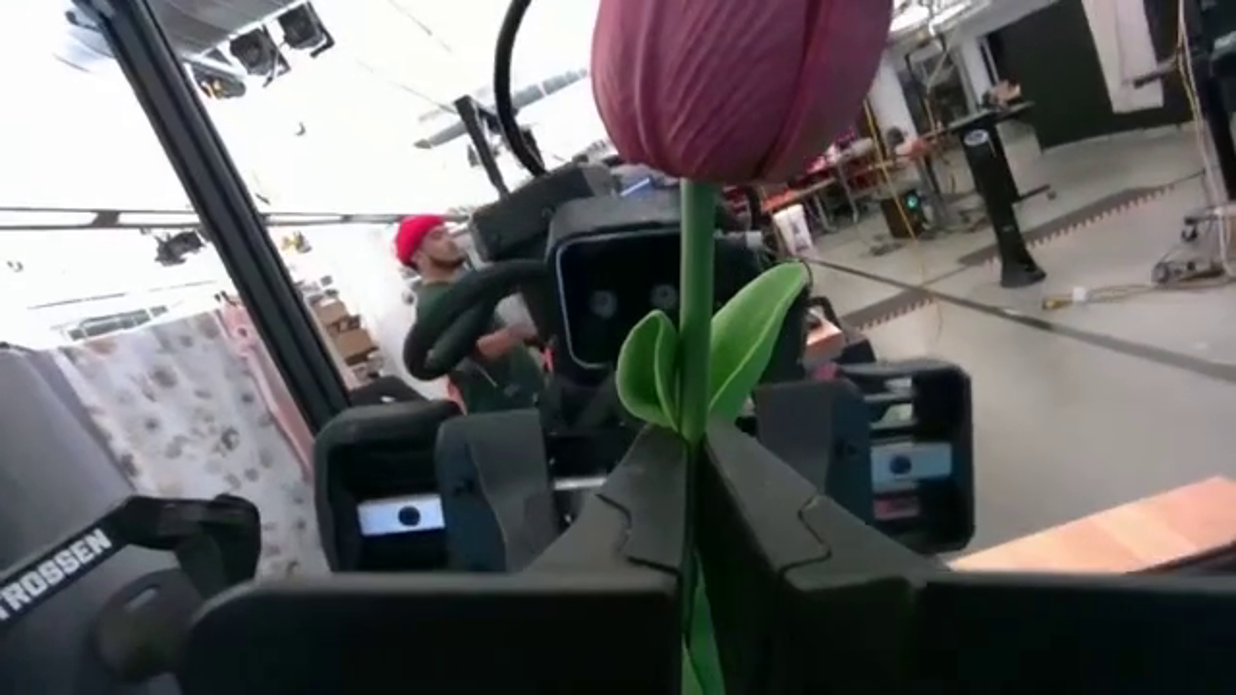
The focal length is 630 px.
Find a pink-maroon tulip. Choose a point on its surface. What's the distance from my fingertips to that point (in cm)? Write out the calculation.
Where the fingertips would meet: pixel (676, 449), depth ≈ 10.9 cm
Pink-maroon tulip: pixel (732, 83), depth ≈ 8.0 cm
Ahead = object depth − fingertip depth = 8.0 − 10.9 = -2.9 cm
Right of the fingertips ≈ 0.4 cm
Down from the fingertips ≈ -5.1 cm
Straight-line distance = √(ahead² + right² + down²) = √((-2.9)² + 0.4² + (-5.1)²) = 5.9 cm
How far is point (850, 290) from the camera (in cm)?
505.3
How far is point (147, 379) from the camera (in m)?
2.461
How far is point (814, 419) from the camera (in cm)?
16.2
